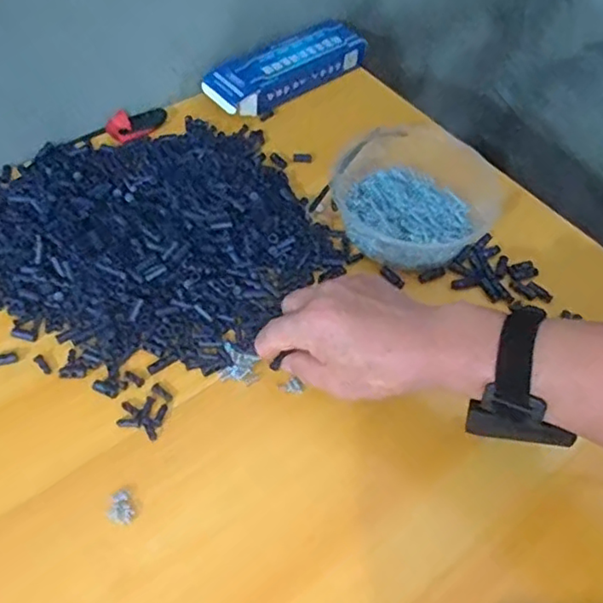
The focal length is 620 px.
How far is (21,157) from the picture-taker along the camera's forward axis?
1.867 ft

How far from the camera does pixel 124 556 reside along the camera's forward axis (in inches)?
15.12

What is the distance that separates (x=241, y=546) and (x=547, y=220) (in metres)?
0.39

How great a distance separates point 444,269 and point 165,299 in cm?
23.2

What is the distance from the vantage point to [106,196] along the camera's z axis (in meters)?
0.52

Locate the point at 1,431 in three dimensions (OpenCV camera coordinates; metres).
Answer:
(-0.207, 0.089, 0.425)

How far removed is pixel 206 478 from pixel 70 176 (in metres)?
0.30

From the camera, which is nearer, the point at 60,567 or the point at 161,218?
the point at 60,567

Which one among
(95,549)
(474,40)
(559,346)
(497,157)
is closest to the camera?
(559,346)

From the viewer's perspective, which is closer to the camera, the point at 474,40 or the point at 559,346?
the point at 559,346

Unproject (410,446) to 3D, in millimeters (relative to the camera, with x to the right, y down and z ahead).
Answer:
(77, 103, 438)

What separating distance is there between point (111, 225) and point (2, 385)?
145mm

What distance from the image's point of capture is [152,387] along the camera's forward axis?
0.45 m

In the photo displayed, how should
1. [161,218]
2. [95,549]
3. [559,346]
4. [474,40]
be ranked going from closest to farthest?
[559,346] < [95,549] < [161,218] < [474,40]

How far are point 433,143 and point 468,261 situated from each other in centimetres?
11.4

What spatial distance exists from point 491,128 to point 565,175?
0.465 ft

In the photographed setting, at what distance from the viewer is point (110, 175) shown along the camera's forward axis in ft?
1.79

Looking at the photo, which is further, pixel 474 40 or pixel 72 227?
pixel 474 40

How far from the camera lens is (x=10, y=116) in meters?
0.55

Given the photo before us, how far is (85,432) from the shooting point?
0.43 m

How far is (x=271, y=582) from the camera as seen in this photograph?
376mm

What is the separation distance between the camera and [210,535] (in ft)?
1.28

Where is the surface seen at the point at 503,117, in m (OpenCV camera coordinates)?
(0.329, -0.300, 1.003)
